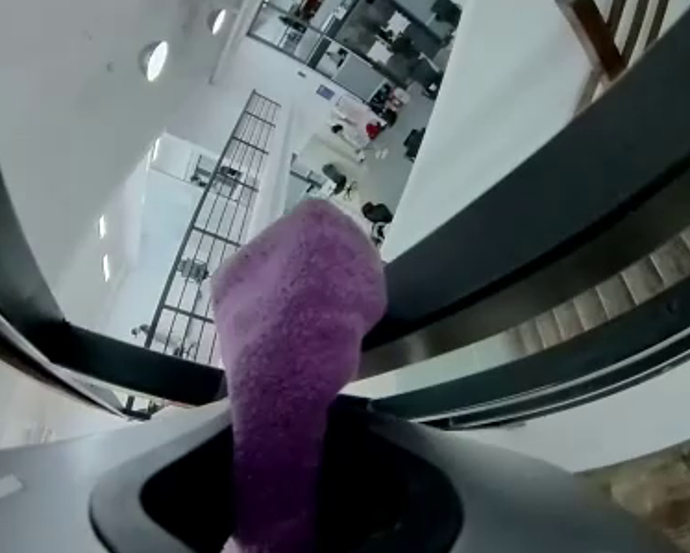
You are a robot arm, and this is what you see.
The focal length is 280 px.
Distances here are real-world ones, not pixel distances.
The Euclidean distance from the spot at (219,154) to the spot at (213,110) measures 152 cm.
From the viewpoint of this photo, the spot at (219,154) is 451 cm away.
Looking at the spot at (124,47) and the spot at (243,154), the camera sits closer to the spot at (124,47).
